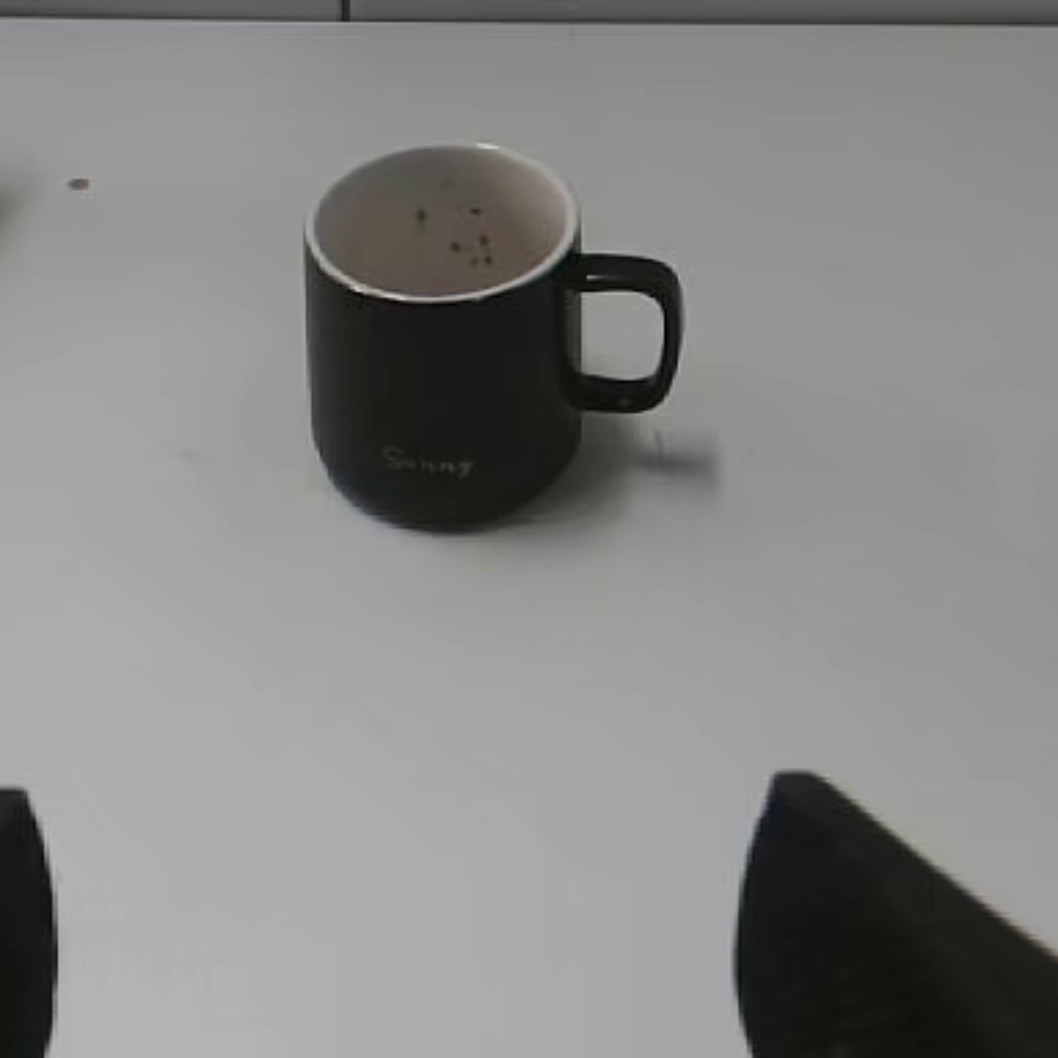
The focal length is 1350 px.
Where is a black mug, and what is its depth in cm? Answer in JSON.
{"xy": [450, 274], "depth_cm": 45.3}
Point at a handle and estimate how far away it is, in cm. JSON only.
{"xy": [590, 274], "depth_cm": 39.4}
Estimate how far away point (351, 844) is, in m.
0.357
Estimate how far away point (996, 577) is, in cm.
40.8
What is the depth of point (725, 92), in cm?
59.0
